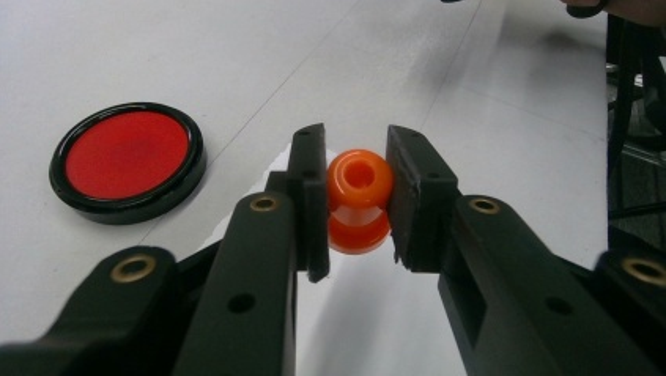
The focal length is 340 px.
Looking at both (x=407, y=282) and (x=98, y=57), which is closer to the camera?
(x=407, y=282)

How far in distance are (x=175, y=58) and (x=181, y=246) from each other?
0.14m

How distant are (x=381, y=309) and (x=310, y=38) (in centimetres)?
19.7

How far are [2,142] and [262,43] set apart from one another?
160mm

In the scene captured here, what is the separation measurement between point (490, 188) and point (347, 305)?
0.10 metres

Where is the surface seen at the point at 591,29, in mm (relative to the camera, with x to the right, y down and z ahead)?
(221, -136, 291)

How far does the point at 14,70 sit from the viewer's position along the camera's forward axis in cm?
20.8

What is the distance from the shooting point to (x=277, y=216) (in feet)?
0.22

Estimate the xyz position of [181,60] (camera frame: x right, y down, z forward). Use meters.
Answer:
(-0.100, -0.085, 0.225)

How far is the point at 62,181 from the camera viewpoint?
0.498 feet

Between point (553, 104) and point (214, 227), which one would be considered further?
point (553, 104)

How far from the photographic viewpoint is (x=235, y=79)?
219mm

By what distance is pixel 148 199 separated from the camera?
5.96 inches

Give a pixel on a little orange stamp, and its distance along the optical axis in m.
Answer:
(359,199), 0.093 m

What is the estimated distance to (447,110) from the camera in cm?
21.8

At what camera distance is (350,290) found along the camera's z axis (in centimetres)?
14.8

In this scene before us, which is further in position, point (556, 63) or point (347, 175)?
point (556, 63)

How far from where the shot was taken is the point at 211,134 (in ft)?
0.63
